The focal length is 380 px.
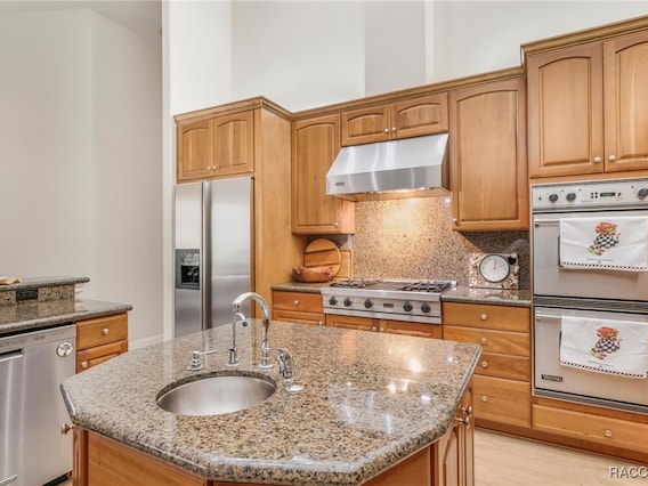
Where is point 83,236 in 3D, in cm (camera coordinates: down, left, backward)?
(-7, 263, -424)

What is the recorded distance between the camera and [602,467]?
2.16 meters

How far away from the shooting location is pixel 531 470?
2.15 meters

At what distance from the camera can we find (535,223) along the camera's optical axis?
2379 millimetres

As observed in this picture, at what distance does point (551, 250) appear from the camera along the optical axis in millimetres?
2331

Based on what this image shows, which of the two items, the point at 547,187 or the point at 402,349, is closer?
the point at 402,349

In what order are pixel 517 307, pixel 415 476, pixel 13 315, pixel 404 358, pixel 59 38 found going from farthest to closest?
pixel 59 38 > pixel 517 307 > pixel 13 315 > pixel 404 358 > pixel 415 476

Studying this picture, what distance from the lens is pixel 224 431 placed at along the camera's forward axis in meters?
0.82

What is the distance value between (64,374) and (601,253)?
3013 mm

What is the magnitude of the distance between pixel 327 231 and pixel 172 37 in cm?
228

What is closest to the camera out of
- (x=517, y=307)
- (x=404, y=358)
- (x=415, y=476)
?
(x=415, y=476)

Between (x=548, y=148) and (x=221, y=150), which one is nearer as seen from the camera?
(x=548, y=148)

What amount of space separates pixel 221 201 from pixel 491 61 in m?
2.51

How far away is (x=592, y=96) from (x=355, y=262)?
216 cm

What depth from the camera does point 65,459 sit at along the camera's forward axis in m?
2.06

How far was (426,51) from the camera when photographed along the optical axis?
121 inches

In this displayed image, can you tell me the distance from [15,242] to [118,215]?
0.99 meters

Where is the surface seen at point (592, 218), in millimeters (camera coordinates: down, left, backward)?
(-141, -1546, -2190)

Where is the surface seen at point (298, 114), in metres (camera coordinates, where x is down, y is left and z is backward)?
(-1.19, 0.24, -3.55)

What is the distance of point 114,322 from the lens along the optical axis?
2.33 m

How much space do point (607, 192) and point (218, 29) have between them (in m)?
4.03

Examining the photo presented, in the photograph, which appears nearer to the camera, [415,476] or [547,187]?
[415,476]

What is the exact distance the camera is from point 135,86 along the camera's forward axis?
15.5ft
